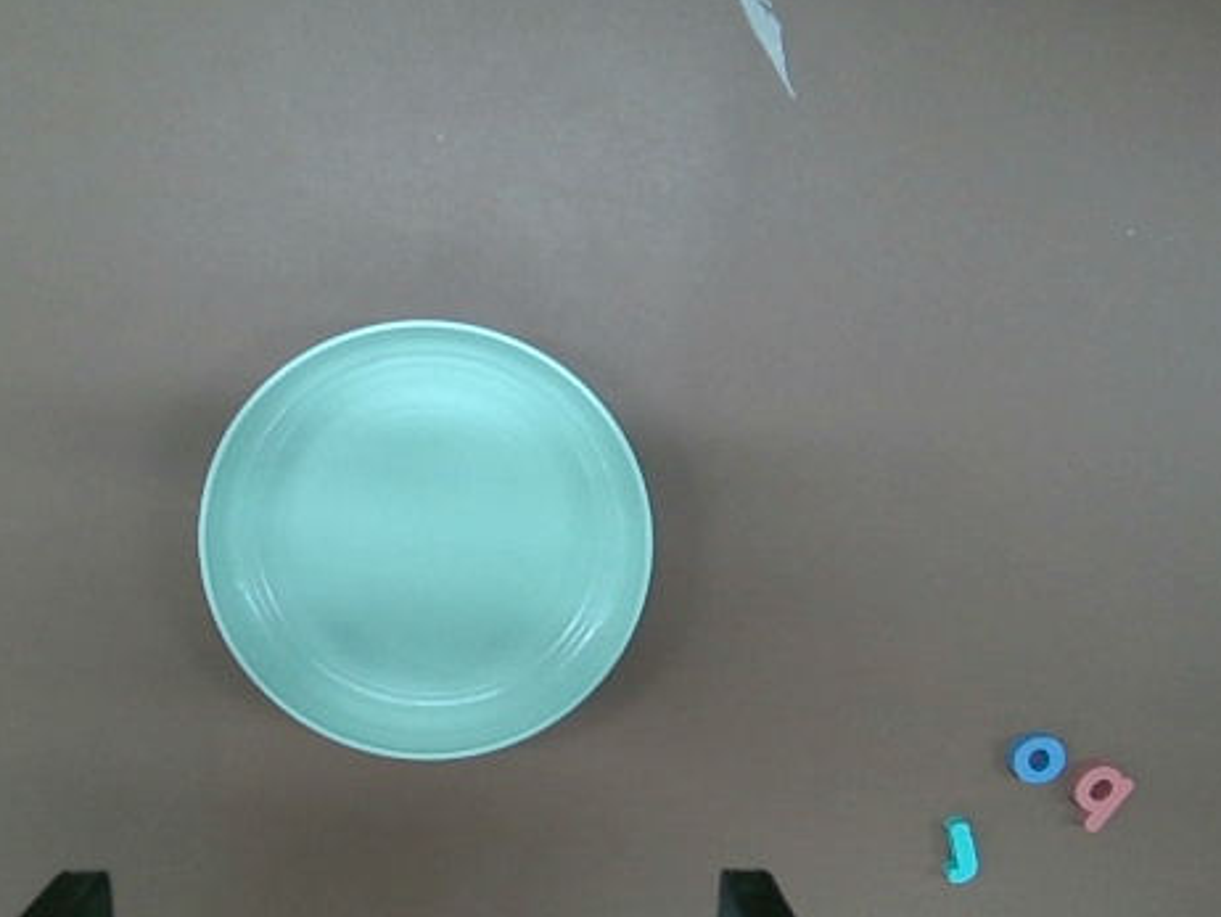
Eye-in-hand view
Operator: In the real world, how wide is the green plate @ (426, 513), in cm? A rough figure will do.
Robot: It's about 20cm across.
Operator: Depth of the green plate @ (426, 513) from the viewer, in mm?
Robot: It's roughly 467mm from the lens.
